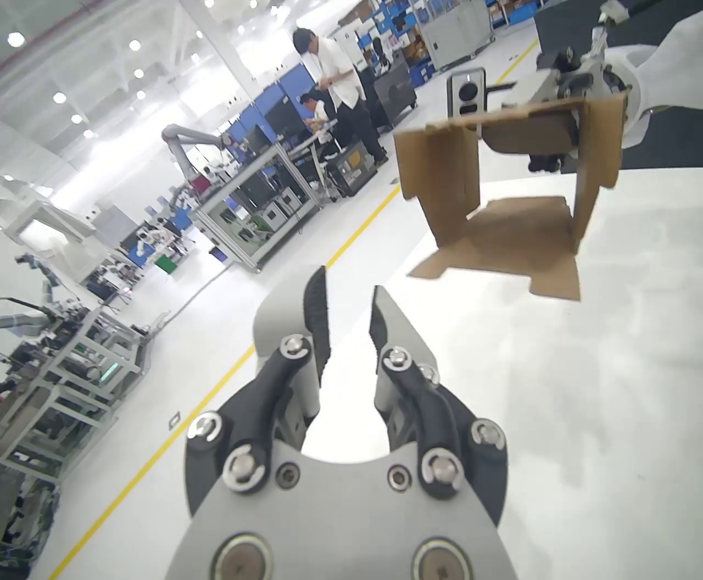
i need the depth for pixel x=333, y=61 248.9 centimetres
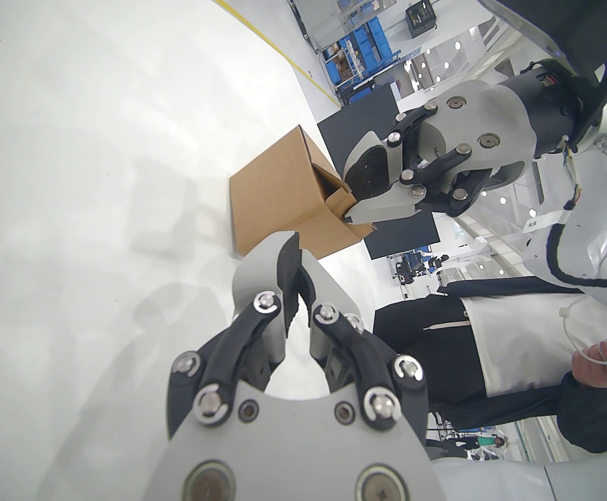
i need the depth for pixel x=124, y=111 14.4 centimetres
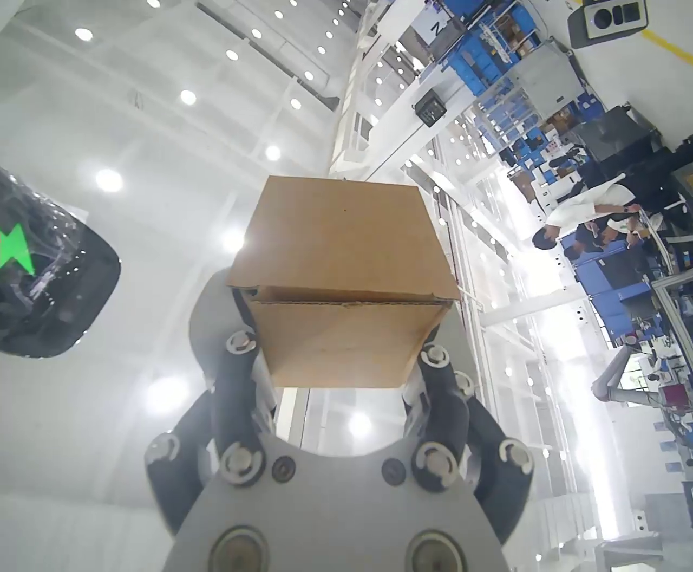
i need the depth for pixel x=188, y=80 715.4 centimetres
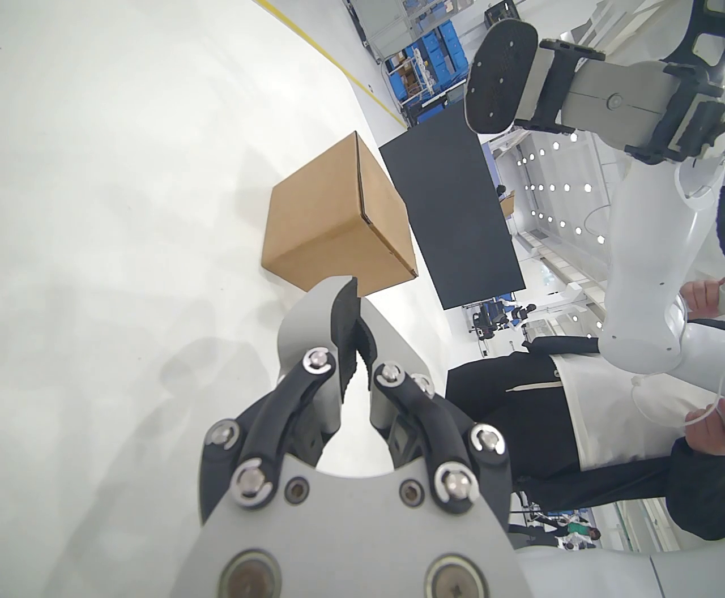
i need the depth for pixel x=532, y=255 647.3 centimetres
